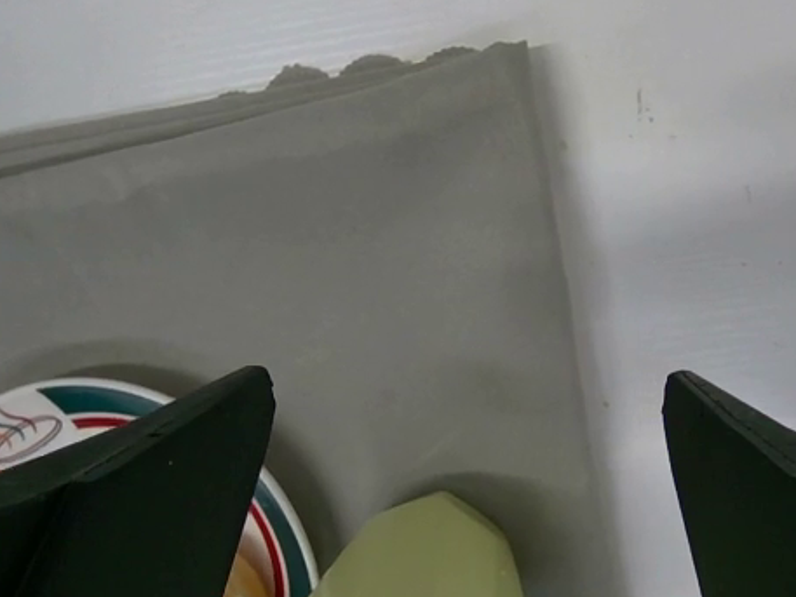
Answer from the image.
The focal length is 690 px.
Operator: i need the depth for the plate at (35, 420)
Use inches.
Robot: 12.0
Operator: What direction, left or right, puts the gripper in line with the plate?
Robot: left
